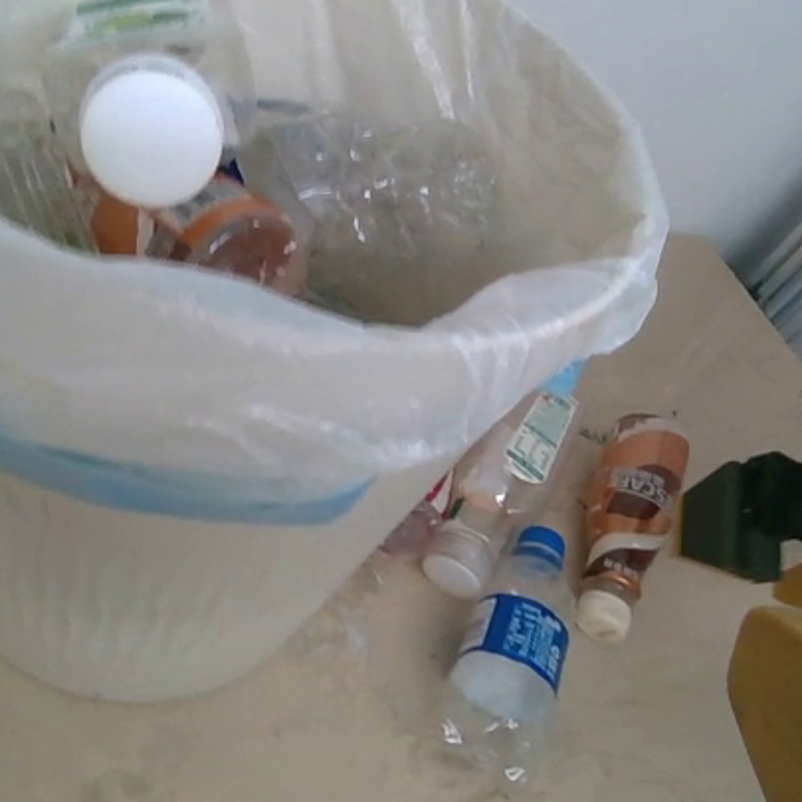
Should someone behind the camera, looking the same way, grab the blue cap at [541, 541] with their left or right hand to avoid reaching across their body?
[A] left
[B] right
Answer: B
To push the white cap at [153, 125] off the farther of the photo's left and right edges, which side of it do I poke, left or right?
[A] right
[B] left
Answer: B
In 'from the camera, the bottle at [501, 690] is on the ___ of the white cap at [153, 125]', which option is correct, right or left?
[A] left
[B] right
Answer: B
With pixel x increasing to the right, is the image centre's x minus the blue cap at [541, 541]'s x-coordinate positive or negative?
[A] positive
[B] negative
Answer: B
